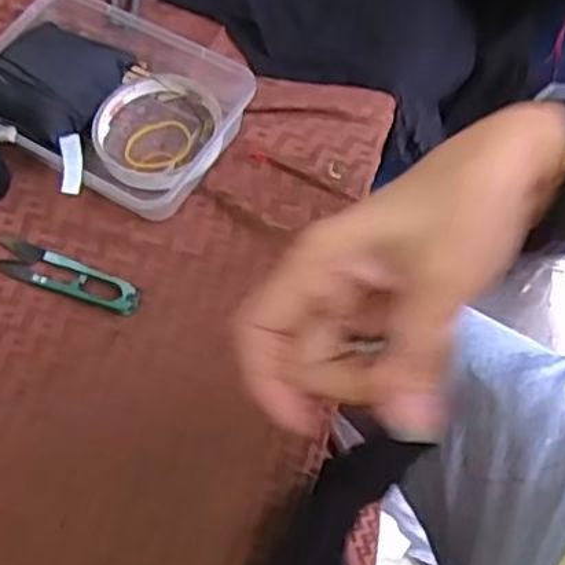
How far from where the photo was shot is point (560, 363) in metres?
0.572

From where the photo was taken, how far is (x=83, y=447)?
0.442 m

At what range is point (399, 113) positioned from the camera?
0.582 meters

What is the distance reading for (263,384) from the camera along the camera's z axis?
1.010 feet

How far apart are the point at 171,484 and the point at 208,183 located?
0.194 metres

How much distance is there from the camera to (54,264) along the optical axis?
0.500 m

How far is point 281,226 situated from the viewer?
512 mm

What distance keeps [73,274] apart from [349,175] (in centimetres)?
18.9

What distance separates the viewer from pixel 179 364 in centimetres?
47.2

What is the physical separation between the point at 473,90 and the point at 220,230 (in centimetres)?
28.8

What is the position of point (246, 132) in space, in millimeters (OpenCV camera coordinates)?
(-24, -100, 550)

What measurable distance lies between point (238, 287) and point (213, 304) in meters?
0.019

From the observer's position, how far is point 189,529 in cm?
42.4

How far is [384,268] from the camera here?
306 millimetres

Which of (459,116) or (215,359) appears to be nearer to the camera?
(215,359)

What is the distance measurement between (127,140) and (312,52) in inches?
5.72

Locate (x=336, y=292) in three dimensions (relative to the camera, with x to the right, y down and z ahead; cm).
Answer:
(2.0, 0.4, 31.0)

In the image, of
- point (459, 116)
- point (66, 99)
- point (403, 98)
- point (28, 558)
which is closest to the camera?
point (28, 558)

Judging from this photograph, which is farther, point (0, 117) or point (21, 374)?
point (0, 117)

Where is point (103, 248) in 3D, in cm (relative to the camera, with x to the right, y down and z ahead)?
(-11.3, -2.1, 50.8)

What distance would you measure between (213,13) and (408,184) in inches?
13.37

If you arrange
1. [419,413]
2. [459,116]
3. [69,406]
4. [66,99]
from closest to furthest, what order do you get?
[419,413] < [69,406] < [66,99] < [459,116]

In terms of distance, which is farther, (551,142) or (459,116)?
(459,116)
